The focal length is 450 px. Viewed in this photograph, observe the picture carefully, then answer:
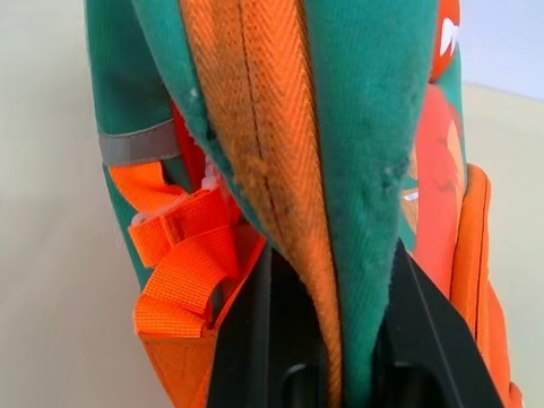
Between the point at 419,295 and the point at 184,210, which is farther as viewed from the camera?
the point at 184,210

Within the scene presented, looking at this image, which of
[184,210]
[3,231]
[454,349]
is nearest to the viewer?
[454,349]

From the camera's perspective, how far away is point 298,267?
6.2 cm

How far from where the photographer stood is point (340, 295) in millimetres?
61

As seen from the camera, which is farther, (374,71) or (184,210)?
(184,210)

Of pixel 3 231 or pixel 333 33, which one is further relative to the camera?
pixel 3 231

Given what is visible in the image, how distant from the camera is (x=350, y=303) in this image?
0.060 metres

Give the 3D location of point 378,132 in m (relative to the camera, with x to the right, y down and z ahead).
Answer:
(0.014, -0.009, 0.059)

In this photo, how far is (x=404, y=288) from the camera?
66 millimetres

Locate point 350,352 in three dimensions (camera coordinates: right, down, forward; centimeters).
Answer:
(1.1, 2.0, 6.2)

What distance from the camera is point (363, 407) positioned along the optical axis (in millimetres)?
64

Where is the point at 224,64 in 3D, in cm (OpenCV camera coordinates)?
(-0.6, -1.9, 6.2)

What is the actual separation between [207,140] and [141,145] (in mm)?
94

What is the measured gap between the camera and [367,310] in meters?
0.060

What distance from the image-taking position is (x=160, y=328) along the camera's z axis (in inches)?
4.17

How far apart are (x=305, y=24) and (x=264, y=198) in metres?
0.024

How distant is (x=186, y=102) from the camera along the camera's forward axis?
64 millimetres

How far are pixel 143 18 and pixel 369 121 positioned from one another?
0.114 feet

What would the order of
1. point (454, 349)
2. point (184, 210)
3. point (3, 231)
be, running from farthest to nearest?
point (3, 231), point (184, 210), point (454, 349)

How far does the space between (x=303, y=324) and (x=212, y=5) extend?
45 mm

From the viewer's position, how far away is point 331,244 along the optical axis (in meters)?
0.061
